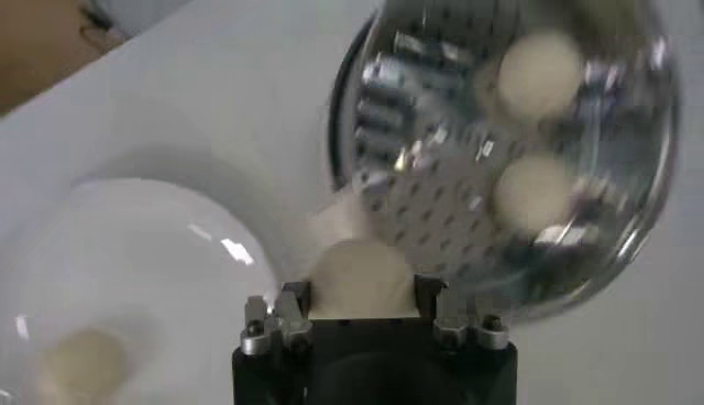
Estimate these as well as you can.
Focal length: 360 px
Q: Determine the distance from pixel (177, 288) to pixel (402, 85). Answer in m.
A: 0.339 m
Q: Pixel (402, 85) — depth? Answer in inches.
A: 12.8 in
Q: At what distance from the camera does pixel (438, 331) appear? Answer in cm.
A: 15.4 cm
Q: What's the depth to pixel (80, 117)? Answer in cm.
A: 38.9 cm
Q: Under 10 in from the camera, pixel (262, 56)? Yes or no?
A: No
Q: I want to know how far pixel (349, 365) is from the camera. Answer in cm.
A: 13.4 cm
